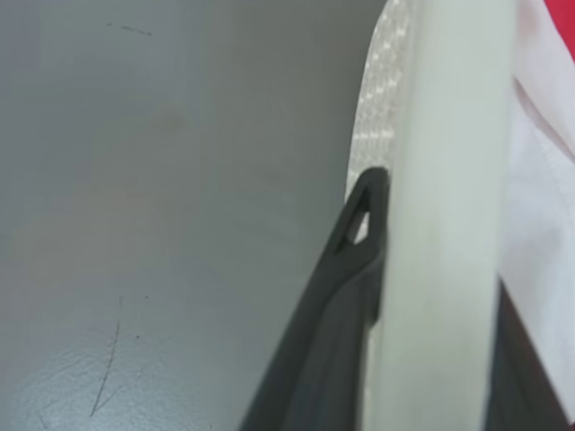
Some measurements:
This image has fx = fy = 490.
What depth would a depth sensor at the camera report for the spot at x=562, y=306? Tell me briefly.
Relative to the camera, the spot at x=562, y=306 sits at a depth of 12.1 centimeters.

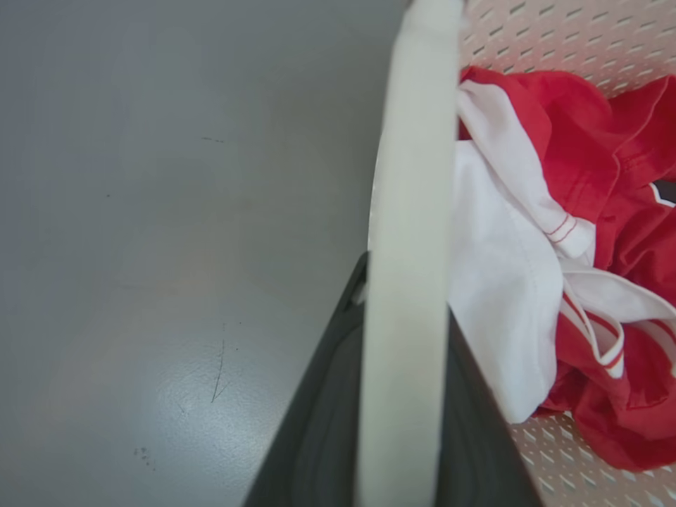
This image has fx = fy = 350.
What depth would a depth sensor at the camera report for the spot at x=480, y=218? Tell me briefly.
Relative to the camera, the spot at x=480, y=218 sits at a depth of 12.2 centimeters.

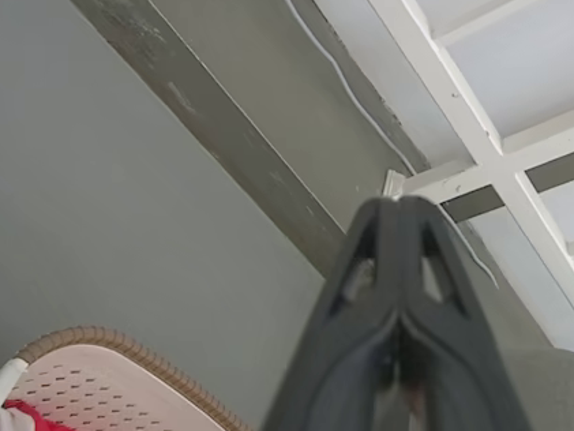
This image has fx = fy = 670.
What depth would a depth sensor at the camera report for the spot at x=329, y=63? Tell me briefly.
Relative to the camera, the spot at x=329, y=63 sits at a depth of 95.1 centimeters.

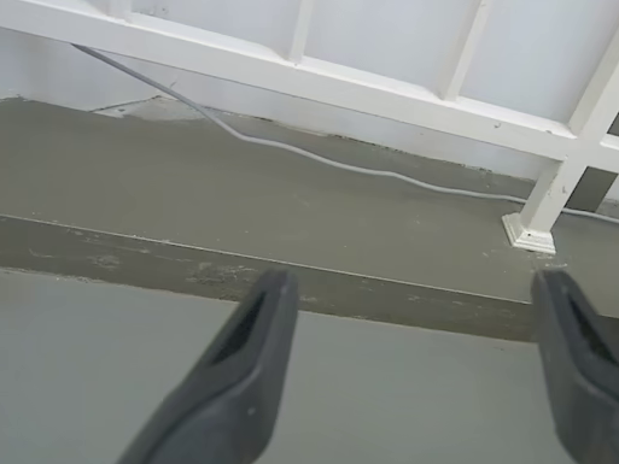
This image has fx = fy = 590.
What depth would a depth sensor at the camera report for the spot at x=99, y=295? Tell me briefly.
Relative to the camera, the spot at x=99, y=295 sits at a depth of 69.6 centimeters.

